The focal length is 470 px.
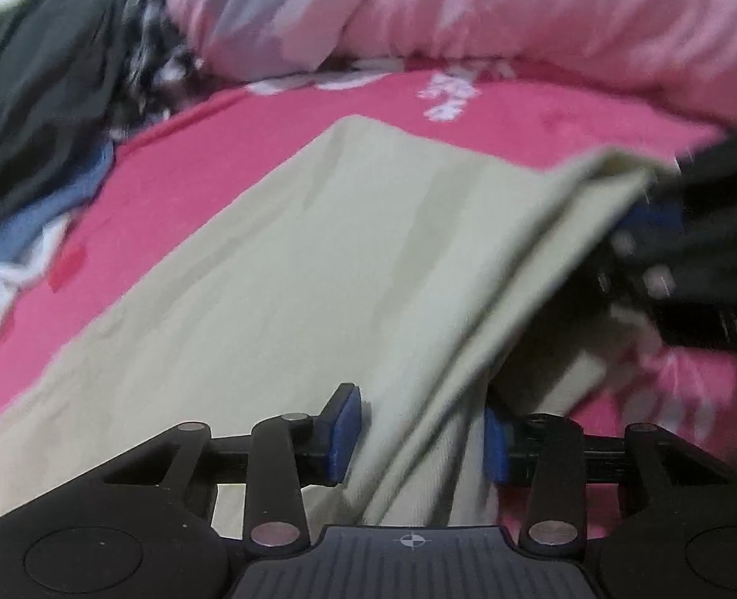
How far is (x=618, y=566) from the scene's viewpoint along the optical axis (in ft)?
0.16

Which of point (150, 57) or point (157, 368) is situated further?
point (150, 57)

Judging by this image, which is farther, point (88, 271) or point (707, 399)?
point (88, 271)

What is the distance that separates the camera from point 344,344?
0.622ft

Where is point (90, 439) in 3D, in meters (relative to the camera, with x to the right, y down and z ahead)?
(-0.130, 0.065, 0.183)

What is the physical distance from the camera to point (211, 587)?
0.05 meters

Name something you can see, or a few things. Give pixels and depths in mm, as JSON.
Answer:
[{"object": "beige cloth", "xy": [299, 277], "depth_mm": 219}]

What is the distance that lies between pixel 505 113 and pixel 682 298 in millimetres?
266

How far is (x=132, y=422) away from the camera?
7.32 inches

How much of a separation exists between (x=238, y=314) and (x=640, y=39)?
0.31 metres

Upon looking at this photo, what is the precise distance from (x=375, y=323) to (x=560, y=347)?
7.6 centimetres

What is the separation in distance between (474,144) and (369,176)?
0.09 meters

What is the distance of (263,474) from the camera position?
0.267ft

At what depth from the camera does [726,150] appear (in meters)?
0.11

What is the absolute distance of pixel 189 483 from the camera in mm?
75

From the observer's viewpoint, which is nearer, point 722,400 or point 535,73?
point 722,400

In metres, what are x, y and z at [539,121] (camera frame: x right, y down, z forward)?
(0.117, -0.124, 0.293)

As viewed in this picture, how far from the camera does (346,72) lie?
0.45 metres
